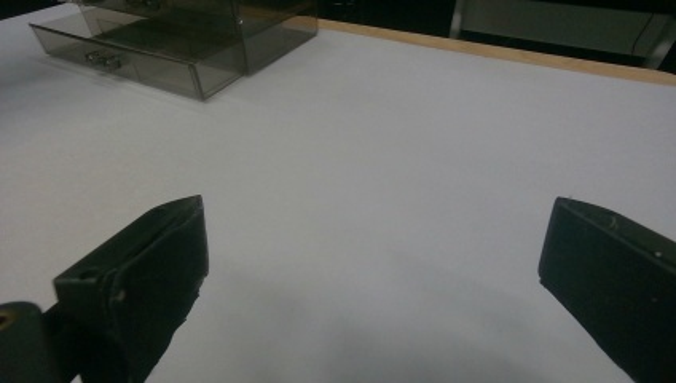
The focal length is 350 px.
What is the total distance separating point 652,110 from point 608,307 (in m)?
0.301

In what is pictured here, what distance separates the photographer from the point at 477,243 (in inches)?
7.16

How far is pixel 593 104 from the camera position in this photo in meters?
0.287

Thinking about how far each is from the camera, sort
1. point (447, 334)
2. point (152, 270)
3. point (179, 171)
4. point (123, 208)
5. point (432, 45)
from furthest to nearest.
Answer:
point (432, 45) → point (179, 171) → point (123, 208) → point (447, 334) → point (152, 270)

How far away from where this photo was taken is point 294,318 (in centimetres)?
15.2

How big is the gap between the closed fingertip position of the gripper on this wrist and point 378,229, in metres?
0.079

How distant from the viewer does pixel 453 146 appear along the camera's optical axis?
0.246 meters

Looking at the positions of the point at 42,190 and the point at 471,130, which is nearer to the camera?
the point at 42,190

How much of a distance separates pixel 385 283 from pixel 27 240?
19.0 cm

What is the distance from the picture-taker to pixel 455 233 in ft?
0.612

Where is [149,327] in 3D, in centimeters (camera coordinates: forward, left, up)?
(6.2, 3.4, -2.5)

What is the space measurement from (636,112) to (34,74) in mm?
542

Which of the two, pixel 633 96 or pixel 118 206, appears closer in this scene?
pixel 118 206

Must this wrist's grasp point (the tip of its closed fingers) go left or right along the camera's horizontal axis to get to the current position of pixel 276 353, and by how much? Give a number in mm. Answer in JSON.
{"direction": "left", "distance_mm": 34}

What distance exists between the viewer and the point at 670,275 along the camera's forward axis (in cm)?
6.1

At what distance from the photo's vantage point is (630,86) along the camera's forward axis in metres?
0.310

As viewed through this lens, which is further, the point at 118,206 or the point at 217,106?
the point at 217,106

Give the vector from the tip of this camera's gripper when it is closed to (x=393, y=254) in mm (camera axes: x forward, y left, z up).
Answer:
(65, -19, -26)

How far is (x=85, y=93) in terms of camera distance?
12.03 inches

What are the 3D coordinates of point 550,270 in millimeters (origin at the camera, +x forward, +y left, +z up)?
(86, -54, -20)

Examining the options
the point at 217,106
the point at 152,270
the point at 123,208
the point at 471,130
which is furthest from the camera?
the point at 217,106

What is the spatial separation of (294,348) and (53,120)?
0.272 m

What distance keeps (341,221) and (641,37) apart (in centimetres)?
122.7

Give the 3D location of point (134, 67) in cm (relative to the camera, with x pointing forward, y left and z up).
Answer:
(30.4, 17.9, 10.9)

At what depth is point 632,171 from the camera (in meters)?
0.224

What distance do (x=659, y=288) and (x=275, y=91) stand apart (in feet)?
0.942

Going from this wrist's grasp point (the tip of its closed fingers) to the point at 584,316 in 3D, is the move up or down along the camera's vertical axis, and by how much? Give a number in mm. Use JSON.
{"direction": "down", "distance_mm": 22}
